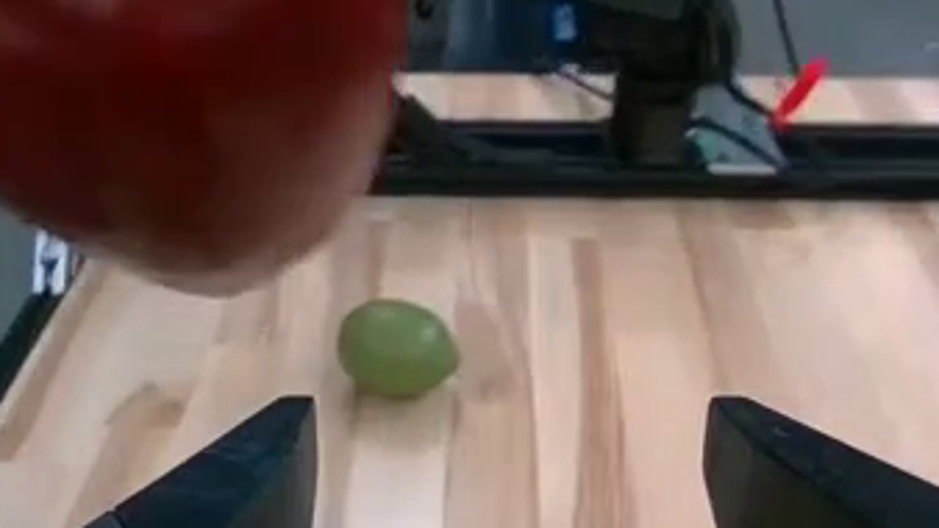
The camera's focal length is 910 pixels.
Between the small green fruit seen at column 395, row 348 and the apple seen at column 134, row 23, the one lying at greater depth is the small green fruit.
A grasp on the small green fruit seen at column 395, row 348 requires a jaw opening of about 6 cm.
